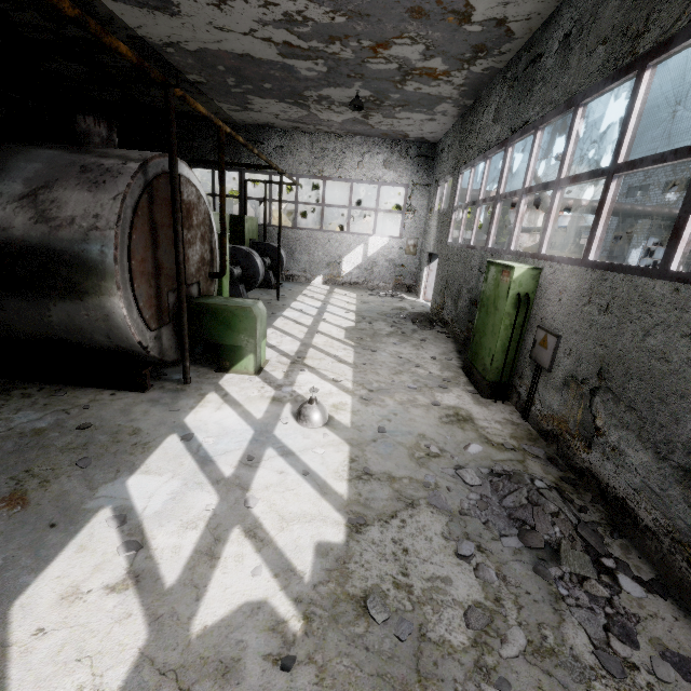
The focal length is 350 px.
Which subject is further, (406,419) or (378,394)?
(378,394)

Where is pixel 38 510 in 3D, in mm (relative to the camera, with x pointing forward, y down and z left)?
(3328, 1586, 2959)

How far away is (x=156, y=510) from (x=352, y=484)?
2.06 meters

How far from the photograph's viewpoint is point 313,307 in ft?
41.8

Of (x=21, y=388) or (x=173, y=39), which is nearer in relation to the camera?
(x=21, y=388)

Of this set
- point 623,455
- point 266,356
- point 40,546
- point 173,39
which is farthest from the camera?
point 173,39

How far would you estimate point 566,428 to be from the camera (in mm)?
4824

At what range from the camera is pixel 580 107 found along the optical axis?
5.30 metres

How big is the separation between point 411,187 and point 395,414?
13961 millimetres

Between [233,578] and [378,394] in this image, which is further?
[378,394]

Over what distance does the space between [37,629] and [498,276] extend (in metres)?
7.22

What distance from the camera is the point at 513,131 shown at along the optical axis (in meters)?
7.54

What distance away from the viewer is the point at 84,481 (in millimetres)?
3730

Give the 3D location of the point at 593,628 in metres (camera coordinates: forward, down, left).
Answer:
(2.72, 2.24, -1.95)

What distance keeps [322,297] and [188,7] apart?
927 cm

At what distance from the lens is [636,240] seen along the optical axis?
110ft

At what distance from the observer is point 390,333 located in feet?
33.9

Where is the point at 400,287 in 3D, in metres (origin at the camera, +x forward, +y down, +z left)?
(17.94, -3.00, -2.83)

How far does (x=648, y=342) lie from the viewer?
3635 mm

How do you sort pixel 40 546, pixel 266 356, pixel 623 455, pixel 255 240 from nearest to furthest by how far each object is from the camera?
pixel 40 546 < pixel 623 455 < pixel 266 356 < pixel 255 240

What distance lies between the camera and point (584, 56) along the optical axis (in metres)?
5.22

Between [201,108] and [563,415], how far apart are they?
7425 mm

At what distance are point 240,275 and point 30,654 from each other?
10.4 m
